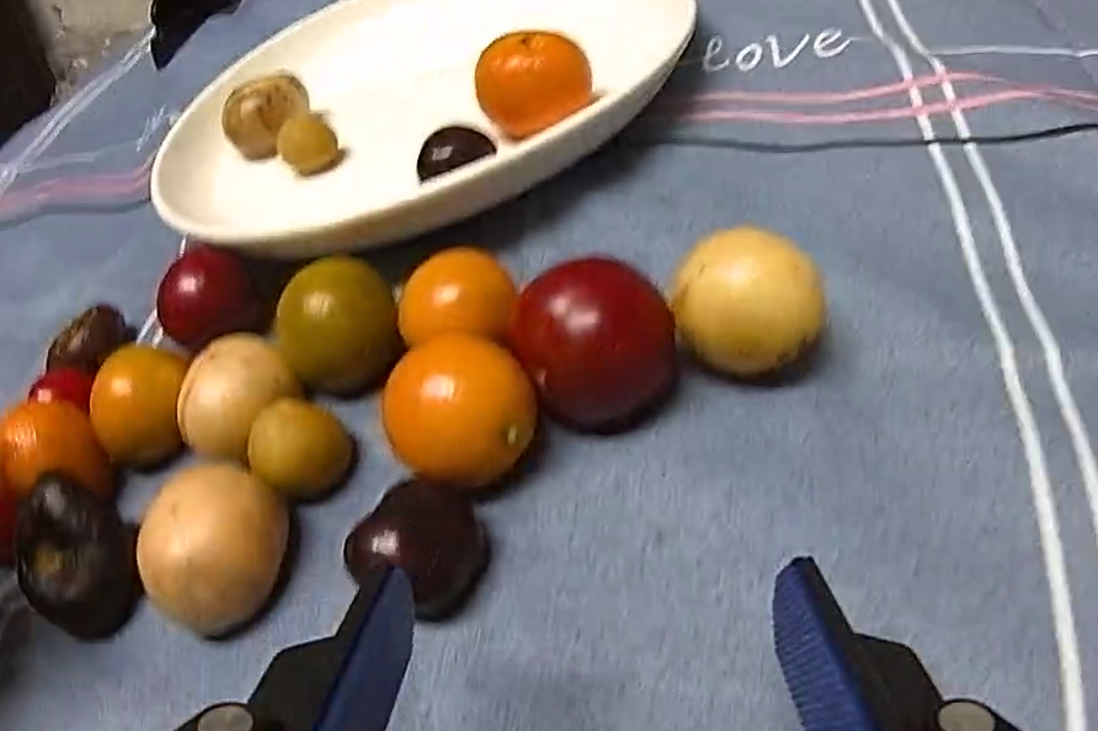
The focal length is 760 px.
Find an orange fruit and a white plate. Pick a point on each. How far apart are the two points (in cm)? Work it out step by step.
Orange fruit: pixel (459, 405), depth ≈ 17.4 cm
White plate: pixel (384, 60), depth ≈ 37.5 cm
Offset in the image plane ≈ 20.0 cm
Depth offset = 37.5 − 17.4 = 20.1 cm
Total distance = √(offset in the image plane² + depth offset²) = √(20.0² + 20.1²) = 28.4 cm
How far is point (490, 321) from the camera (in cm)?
20.3
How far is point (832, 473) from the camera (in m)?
0.17
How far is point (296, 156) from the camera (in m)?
0.30
